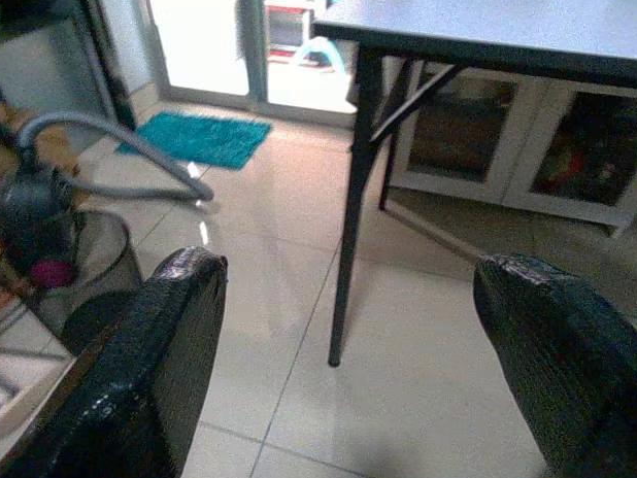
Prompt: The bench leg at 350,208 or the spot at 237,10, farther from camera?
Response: the spot at 237,10

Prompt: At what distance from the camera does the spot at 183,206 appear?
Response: 1304 mm

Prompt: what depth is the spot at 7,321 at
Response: 967 mm

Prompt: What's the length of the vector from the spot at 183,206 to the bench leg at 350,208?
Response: 791 mm

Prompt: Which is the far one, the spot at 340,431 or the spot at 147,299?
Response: the spot at 340,431

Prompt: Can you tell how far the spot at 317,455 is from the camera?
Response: 786 mm

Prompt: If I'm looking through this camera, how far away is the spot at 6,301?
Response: 993 mm

